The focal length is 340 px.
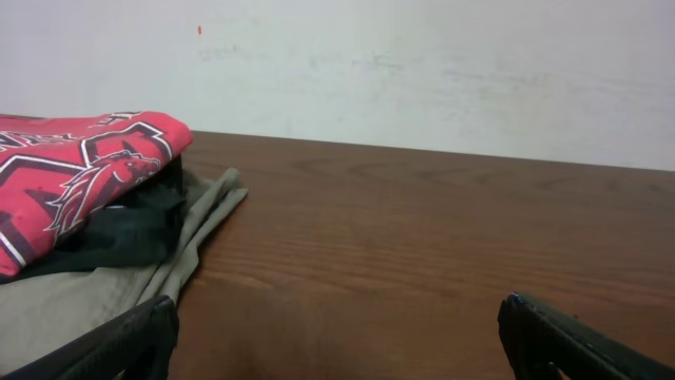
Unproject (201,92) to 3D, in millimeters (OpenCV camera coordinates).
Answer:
(-235, -166, 577)

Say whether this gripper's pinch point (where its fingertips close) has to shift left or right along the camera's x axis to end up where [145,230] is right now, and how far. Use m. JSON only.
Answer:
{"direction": "left", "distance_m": 0.137}

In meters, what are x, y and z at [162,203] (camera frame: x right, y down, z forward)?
(-0.146, 0.010, 0.280)

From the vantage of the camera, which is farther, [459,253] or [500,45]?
[500,45]

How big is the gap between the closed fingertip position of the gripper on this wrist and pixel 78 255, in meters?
0.21

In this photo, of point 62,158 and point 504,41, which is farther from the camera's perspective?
point 504,41

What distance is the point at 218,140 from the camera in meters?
0.58

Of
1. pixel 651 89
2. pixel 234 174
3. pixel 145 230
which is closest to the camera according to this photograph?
pixel 145 230

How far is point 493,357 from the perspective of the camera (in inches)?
10.95

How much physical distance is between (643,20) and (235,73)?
2.137ft

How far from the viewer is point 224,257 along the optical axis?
0.34 m

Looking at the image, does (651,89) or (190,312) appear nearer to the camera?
(190,312)

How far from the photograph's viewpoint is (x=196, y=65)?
0.56 metres

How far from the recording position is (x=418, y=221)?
1.429 ft

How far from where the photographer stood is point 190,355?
253 mm

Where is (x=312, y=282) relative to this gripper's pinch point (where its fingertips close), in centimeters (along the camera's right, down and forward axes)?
(-2.6, 5.4, 23.3)

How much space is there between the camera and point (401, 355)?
0.890 feet

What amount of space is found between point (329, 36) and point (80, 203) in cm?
42.1

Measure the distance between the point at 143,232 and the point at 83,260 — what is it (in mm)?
38

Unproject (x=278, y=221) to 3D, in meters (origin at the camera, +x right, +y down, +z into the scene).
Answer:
(-0.073, 0.036, 0.405)

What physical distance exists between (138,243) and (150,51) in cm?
43.6

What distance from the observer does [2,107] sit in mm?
588

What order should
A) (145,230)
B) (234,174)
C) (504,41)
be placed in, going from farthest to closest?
1. (504,41)
2. (234,174)
3. (145,230)

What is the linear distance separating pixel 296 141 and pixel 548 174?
44.8 centimetres

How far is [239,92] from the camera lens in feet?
1.89

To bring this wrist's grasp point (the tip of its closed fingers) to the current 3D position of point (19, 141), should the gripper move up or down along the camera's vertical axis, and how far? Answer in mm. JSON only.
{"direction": "up", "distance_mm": 69}

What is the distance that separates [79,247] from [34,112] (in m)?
0.54
